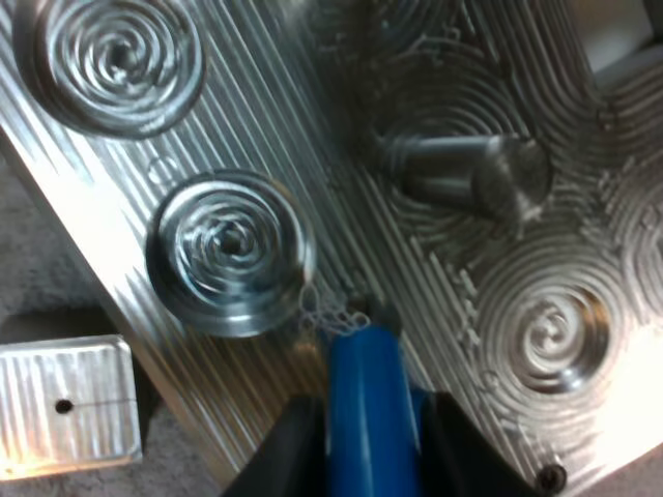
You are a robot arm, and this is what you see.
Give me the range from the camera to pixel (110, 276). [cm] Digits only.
14.8

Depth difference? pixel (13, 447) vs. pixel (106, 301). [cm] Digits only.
2.6

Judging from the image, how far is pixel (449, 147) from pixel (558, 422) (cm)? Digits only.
9.3

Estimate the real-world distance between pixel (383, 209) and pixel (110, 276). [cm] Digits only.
6.8

